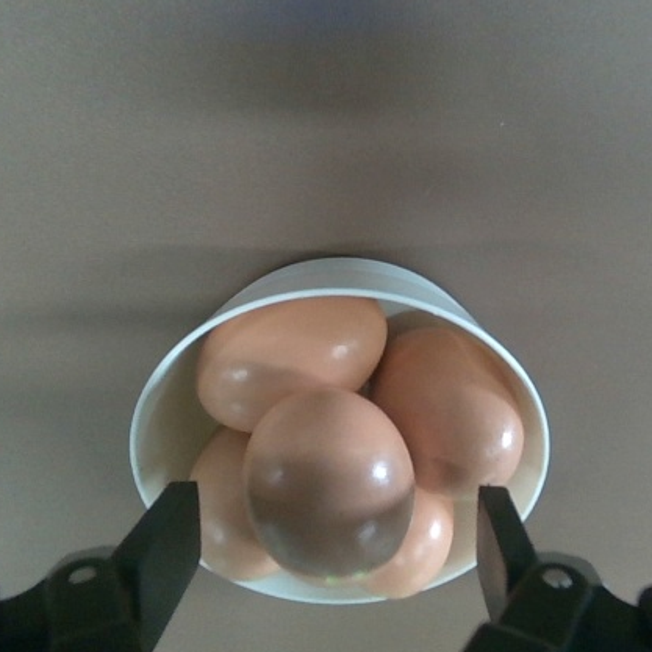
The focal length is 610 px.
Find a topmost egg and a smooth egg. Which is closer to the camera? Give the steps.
Topmost egg: at (282, 349), depth ≈ 16.2 cm
Smooth egg: at (327, 468), depth ≈ 13.9 cm
Comparison: 13.9 < 16.2
Closer to the camera: smooth egg
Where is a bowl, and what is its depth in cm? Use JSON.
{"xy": [171, 427], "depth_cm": 18.1}
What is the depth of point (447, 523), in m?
0.188
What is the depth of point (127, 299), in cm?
19.4
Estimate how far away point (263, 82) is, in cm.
16.6
